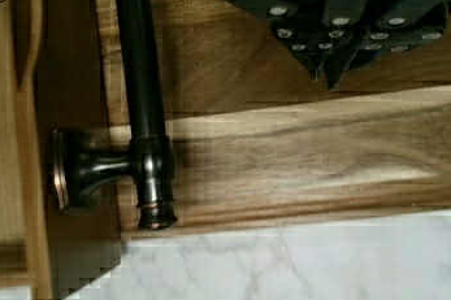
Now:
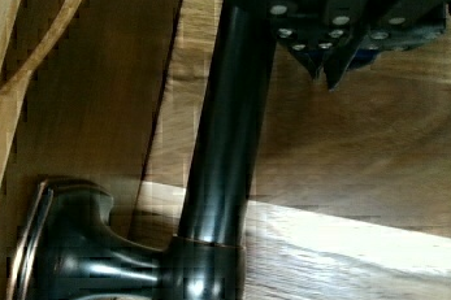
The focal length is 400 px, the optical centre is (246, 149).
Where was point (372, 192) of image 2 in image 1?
[237, 94]
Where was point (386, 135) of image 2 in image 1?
[237, 57]
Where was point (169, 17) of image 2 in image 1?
[81, 21]
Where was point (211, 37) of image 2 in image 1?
[112, 26]
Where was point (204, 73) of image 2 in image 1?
[116, 51]
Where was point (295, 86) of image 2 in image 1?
[175, 42]
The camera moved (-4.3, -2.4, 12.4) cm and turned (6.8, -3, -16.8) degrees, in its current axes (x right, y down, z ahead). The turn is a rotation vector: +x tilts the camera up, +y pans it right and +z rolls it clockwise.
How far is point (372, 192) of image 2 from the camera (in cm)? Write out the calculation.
Match in image 1: (237, 94)
Lens distortion: small
Without the rotation = (237, 94) rotated by (-6.8, 3, 16.8) degrees = (267, 144)
Parallax in x = 267 - 372 = -105 px
Pixels from centre = 267 - 246 = 21 px
Depth = (focal length * move right - pixels from centre * move ahead) / parallax = (400 * (-4.3) - 21 * 12.4) / (-105) = (-1720 - 260.4) / (-105) = -1980.4 / (-105) = 18.9 cm
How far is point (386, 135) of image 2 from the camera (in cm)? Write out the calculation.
Match in image 1: (237, 57)
Lens distortion: small
Without the rotation = (237, 57) rotated by (-6.8, 3, 16.8) degrees = (277, 109)
Parallax in x = 277 - 386 = -109 px
Pixels from centre = 277 - 246 = 31 px
Depth = (focal length * move right - pixels from centre * move ahead) / parallax = (400 * (-4.3) - 31 * 12.4) / (-109) = (-1720 - 384.4) / (-109) = -2104.4 / (-109) = 19.3 cm
